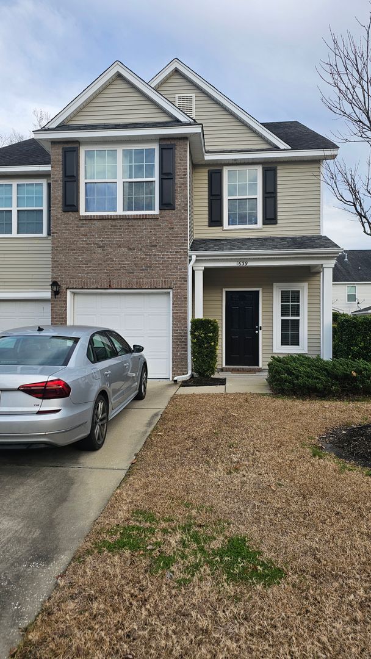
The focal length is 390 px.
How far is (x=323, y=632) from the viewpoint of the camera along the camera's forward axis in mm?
1921

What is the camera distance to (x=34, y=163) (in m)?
10.8

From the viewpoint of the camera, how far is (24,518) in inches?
123

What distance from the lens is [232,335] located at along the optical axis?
433 inches

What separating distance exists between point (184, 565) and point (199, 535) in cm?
35

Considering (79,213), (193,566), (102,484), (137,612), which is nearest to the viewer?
(137,612)

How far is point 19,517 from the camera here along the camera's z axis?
3.16 m

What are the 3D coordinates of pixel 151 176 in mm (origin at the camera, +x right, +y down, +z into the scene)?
(-828, -3673, 9266)

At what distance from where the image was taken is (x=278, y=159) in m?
10.5

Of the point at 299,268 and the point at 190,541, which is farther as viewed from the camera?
the point at 299,268

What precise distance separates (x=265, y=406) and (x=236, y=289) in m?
4.99

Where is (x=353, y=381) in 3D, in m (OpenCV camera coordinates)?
(3.15, 0.98, 7.23)

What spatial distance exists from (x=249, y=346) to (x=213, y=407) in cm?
471

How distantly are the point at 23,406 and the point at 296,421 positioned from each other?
3737 millimetres

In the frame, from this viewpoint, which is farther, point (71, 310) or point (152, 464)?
point (71, 310)

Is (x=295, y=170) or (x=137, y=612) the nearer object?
(x=137, y=612)

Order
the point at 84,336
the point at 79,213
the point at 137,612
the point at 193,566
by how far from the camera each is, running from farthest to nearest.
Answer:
the point at 79,213 > the point at 84,336 > the point at 193,566 > the point at 137,612

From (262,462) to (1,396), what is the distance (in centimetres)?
275

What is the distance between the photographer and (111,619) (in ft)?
6.67

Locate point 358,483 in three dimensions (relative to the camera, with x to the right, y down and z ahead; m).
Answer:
(1.61, 1.43, 3.58)

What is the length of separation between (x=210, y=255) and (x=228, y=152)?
3.30 meters

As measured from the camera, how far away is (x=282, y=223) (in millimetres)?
10727

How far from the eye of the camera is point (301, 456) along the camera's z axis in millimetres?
4309
